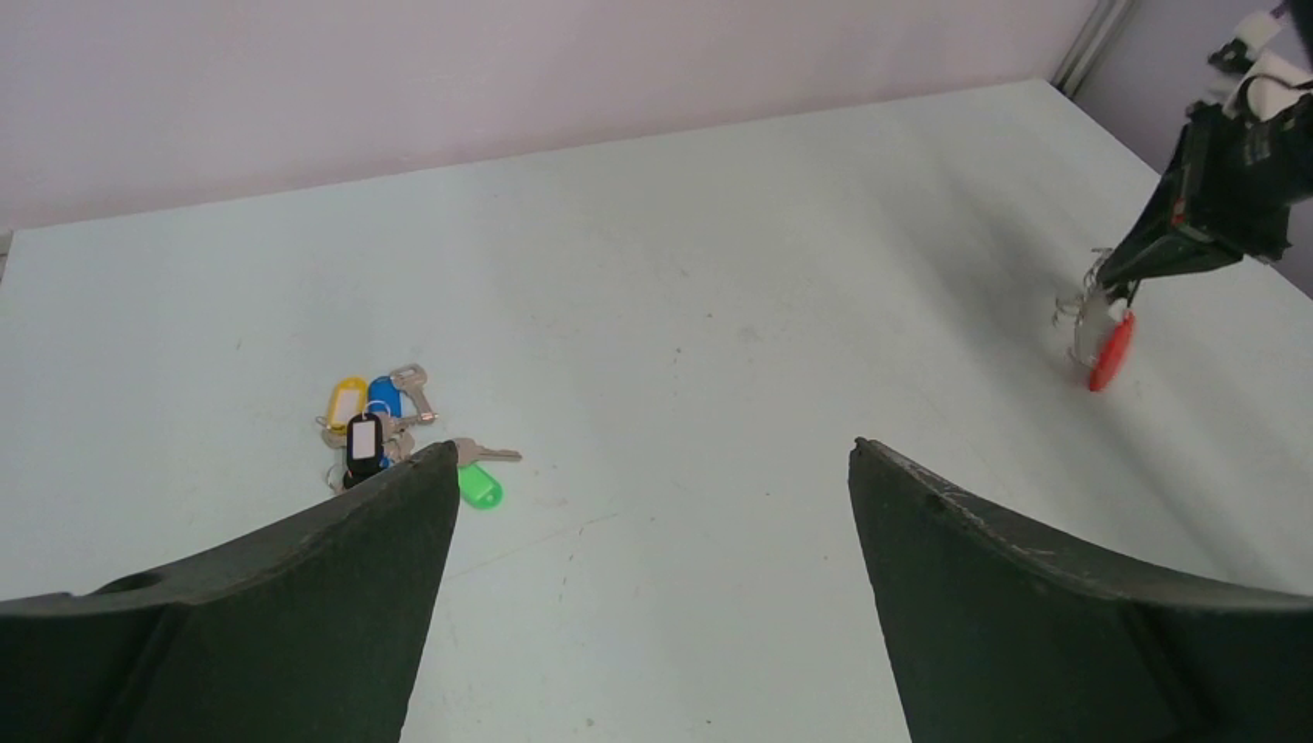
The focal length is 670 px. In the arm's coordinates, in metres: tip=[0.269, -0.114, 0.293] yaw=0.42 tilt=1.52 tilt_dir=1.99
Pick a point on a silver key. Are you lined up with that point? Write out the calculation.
Silver key: at (407, 378)
Spot straight below the gripper: (618, 708)
Error right in the image ≈ -0.164 m
Error up in the image ≈ 0.217 m
Image right, in the arm's axes = (cos(yaw), sin(yaw)) = (cos(0.42), sin(0.42)) = (0.913, 0.408)
Image up, in the arm's axes = (-sin(yaw), cos(yaw)) = (-0.408, 0.913)
Move = error right * image right + error up * image up = -0.164 * (0.913, 0.408) + 0.217 * (-0.408, 0.913) = (-0.238, 0.131) m
New position = tip + move = (0.269, -0.114) + (-0.238, 0.131) = (0.031, 0.017) m
Distance to move = sqrt((-0.238)^2 + 0.131^2) = 0.272 m
Lined up (within 0.02 m)? 0.272 >= 0.02, so no
